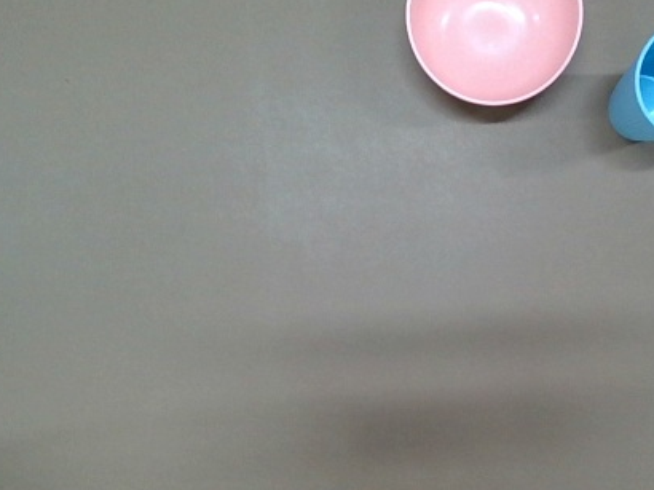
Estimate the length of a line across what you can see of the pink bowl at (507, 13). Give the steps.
Actual size ≈ 13.6 cm
Edge pixels: (405, 13), (581, 13)
Apparent size = 581 − 405 = 176 px
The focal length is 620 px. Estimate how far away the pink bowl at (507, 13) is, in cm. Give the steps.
Distance from the camera = focal length × actual size ÷ apparent size = 620 × 13.6 ÷ 176 = 47.9 cm
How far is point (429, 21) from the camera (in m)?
0.496
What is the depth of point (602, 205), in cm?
53.8
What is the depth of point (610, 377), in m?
0.556
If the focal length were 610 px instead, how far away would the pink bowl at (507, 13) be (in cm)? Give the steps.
Distance from the camera = focal length × actual size ÷ apparent size = 610 × 13.6 ÷ 176 = 47.1 cm
